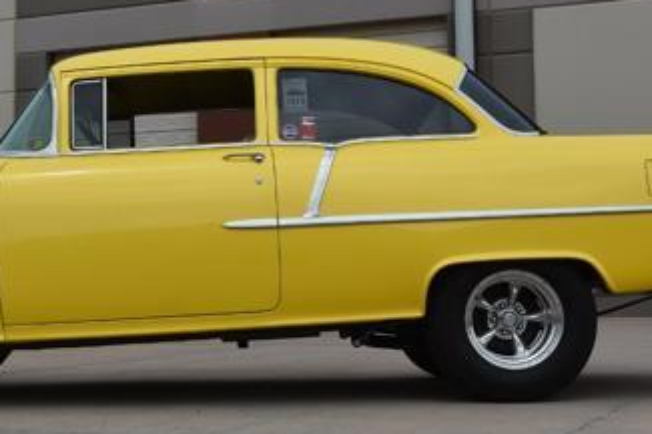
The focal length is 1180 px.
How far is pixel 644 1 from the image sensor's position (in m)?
13.8

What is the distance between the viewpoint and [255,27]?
15.2m

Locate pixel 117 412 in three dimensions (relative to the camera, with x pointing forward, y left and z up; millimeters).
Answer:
(5746, 1012, -949)

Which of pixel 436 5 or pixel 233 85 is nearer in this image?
pixel 233 85

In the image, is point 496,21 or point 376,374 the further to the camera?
point 496,21

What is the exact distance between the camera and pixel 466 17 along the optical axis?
14.2m

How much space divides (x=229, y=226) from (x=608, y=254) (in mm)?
1793

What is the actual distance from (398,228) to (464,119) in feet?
2.26

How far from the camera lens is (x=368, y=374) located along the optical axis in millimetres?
7310

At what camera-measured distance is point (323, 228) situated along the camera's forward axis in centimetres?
568

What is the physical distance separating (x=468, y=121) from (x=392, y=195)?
0.59 metres

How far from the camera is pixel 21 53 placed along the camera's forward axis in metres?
16.2

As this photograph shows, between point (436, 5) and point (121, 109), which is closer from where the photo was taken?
point (121, 109)

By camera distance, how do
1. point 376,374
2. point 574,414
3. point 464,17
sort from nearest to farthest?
point 574,414, point 376,374, point 464,17

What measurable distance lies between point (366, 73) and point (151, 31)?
10.1 m

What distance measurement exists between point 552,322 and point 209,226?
1.70 metres

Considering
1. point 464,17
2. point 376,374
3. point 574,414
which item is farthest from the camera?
point 464,17

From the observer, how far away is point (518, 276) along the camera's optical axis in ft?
18.9

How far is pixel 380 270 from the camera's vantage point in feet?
18.7

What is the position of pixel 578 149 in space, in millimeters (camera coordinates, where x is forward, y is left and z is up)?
(5809, -1209, 326)

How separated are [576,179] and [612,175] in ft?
0.56

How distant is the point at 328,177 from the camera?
18.8 ft

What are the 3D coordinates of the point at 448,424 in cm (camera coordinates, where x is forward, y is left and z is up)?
(520, -52, -88)
